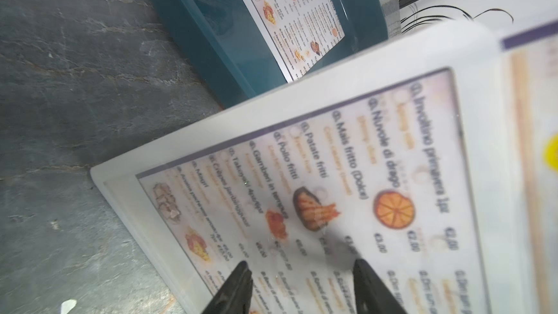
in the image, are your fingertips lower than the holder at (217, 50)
Yes.

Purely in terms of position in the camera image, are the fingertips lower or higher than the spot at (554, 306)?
In the camera image, the fingertips appear higher than the spot at (554, 306).

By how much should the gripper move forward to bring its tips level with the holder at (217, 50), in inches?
Close to 3.9 in.

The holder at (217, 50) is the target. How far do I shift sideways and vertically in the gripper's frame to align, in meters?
Move 0.059 m left and 0.072 m up.

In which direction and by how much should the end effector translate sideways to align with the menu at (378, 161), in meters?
About 0.027 m right, I think.

